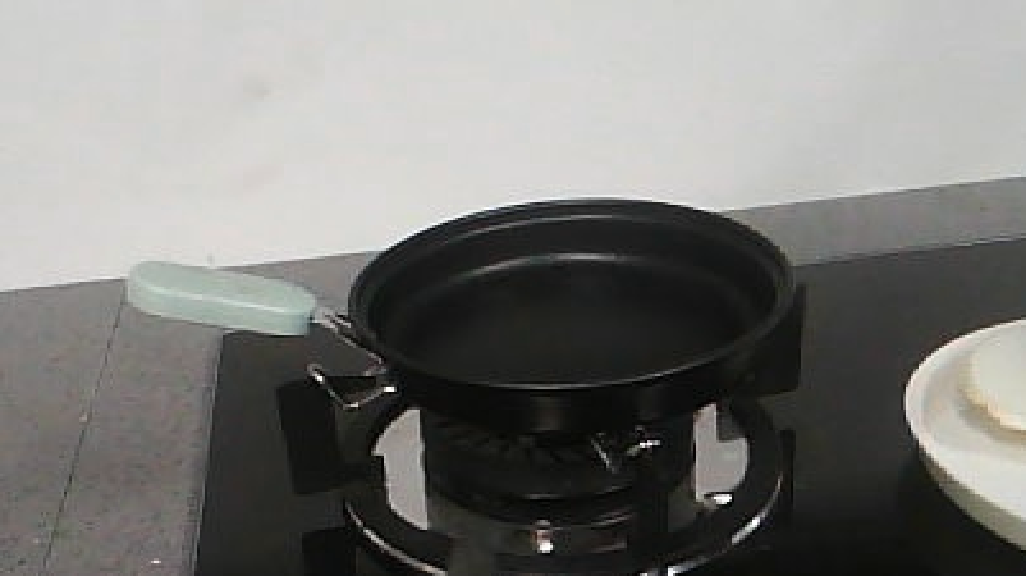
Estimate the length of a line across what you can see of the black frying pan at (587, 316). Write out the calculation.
Real span ~ 21.7 cm
Edge pixels: (165, 316), (797, 316)
Span in pixels = 797 - 165 = 632 px
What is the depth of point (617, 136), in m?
0.737
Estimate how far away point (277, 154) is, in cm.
71.8
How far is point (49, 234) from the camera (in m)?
0.726
